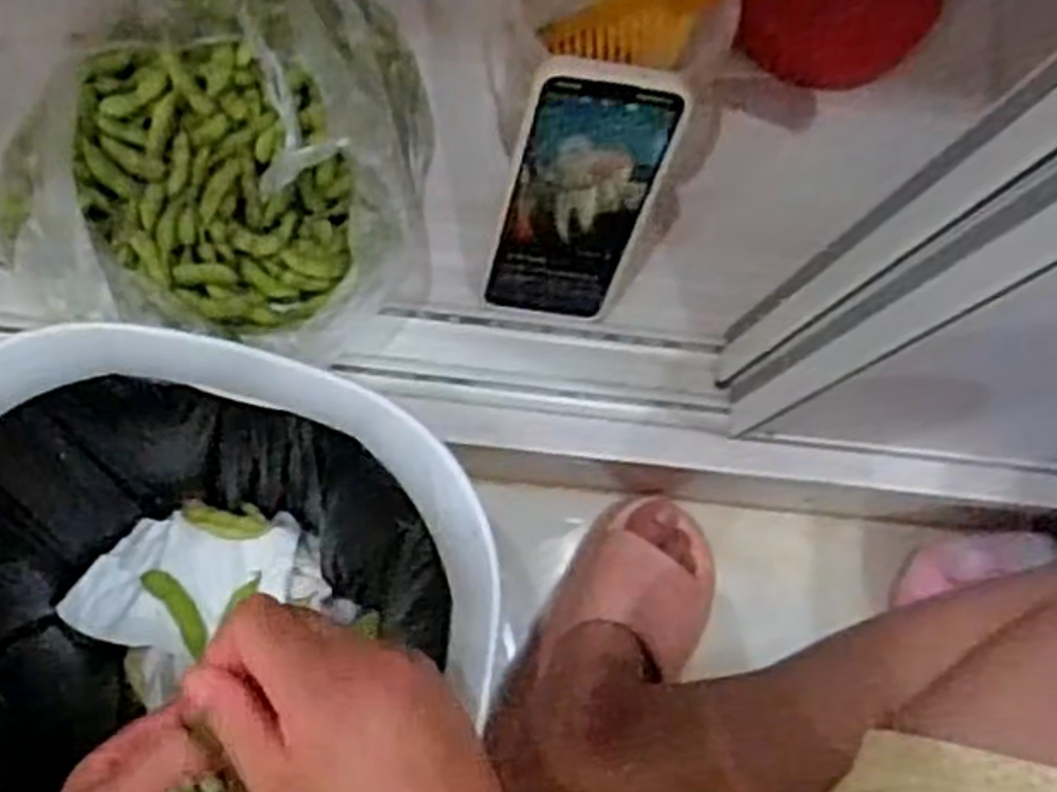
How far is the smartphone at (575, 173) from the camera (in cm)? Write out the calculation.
Opposite edges: (620, 64), (556, 315)
Real size across the view ≈ 14.3 cm
Size in pixels = √((620 − 556)² + (315 − 64)²) = 259 px
Focal length ≈ 1050 px
Distance from the camera = focal length × real size ÷ size in pixels = 1050 × 14.3 ÷ 259 = 58.0 cm
